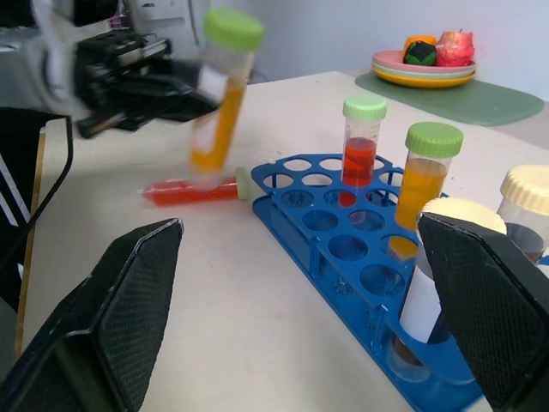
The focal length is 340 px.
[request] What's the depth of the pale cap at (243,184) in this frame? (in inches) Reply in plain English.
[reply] Looking through the camera, the pale cap at (243,184) is about 14.0 in away.
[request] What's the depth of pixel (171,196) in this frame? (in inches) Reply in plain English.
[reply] Looking through the camera, pixel (171,196) is about 13.9 in away.
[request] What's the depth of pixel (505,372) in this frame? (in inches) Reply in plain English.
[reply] Looking through the camera, pixel (505,372) is about 2.5 in away.
